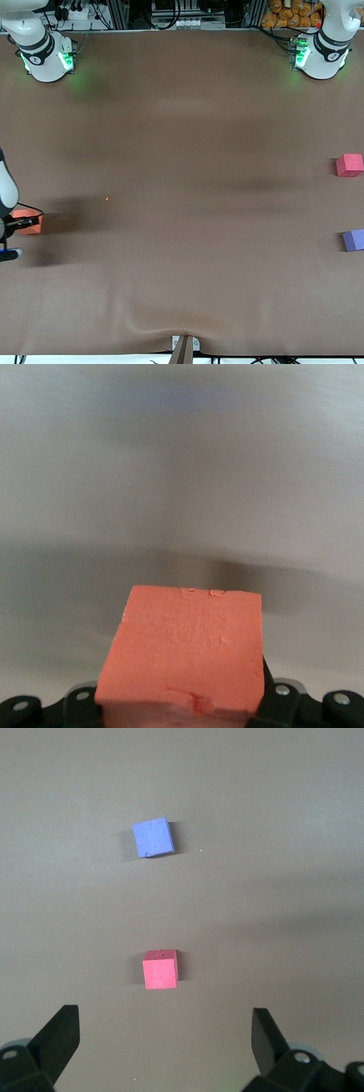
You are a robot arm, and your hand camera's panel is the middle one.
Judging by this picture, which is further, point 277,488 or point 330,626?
point 330,626

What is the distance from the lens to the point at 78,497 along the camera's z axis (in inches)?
7.41

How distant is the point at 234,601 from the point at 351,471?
0.086 m

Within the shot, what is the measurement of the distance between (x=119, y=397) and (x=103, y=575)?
10.5 cm

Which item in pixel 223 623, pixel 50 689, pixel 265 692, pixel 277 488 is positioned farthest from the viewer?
pixel 50 689

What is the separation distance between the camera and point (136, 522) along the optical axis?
0.610 feet

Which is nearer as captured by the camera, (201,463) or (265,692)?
(265,692)

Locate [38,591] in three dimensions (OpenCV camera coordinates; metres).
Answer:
(-0.096, 0.030, 0.224)

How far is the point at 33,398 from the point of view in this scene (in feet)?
0.562

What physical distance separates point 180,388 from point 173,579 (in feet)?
0.348

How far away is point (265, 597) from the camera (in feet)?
0.612

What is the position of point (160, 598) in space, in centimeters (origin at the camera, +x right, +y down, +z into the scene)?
(-0.9, 2.4, 14.6)

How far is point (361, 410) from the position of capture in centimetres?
13.7

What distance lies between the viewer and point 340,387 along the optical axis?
135 millimetres

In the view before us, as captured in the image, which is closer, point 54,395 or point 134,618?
point 134,618

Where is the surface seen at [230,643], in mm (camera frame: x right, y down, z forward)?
(19, 39, 126)

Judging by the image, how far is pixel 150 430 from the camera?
163 millimetres

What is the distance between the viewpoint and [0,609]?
0.239 meters

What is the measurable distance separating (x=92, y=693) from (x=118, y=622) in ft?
0.339

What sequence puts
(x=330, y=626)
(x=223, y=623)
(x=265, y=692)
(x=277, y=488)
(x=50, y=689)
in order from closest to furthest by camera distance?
(x=265, y=692) → (x=223, y=623) → (x=277, y=488) → (x=330, y=626) → (x=50, y=689)

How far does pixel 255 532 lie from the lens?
172 mm

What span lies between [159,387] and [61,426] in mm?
58

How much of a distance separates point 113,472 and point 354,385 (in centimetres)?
12.6
